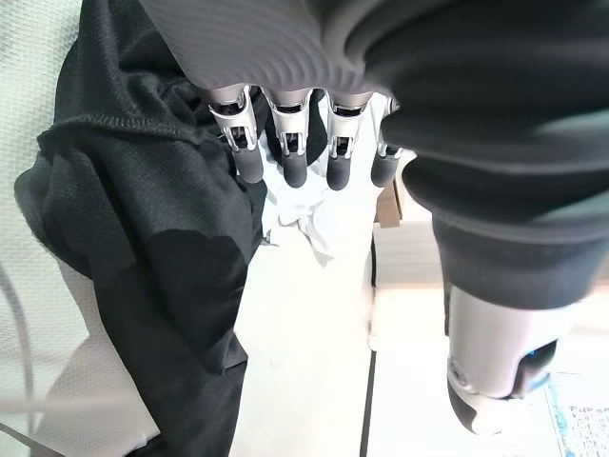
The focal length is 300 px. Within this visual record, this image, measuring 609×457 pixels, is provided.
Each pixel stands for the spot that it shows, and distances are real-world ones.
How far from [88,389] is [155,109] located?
20.6cm

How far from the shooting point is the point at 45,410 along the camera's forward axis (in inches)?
8.13

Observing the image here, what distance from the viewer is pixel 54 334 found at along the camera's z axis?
20.0cm

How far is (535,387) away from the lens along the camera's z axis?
3.15 inches

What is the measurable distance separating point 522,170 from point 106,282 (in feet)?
0.71

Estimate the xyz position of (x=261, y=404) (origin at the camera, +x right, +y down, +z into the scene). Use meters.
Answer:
(-0.064, 0.186, 0.359)

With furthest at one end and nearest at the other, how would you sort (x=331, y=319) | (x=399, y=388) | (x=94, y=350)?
1. (x=399, y=388)
2. (x=331, y=319)
3. (x=94, y=350)

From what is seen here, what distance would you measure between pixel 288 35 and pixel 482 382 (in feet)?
0.32

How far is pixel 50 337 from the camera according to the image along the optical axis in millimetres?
199

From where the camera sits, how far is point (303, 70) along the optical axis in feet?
0.26

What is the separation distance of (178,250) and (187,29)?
14.6 centimetres

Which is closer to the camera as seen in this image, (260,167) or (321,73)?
(321,73)

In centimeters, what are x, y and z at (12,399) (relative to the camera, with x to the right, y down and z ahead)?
(-19.8, 9.9, 19.3)

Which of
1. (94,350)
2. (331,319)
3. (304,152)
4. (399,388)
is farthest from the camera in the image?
(399,388)

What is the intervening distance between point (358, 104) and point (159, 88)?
5.23 inches

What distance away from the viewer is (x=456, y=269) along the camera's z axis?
0.07 meters

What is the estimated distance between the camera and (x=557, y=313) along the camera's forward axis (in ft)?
0.21

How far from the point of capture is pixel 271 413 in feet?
1.26

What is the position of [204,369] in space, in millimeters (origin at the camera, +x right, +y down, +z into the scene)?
(-88, 97, 240)

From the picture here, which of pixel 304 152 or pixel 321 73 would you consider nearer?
pixel 321 73

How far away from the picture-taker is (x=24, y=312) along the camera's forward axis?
18.4cm

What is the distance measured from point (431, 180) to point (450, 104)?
0.052ft

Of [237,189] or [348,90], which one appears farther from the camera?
[237,189]
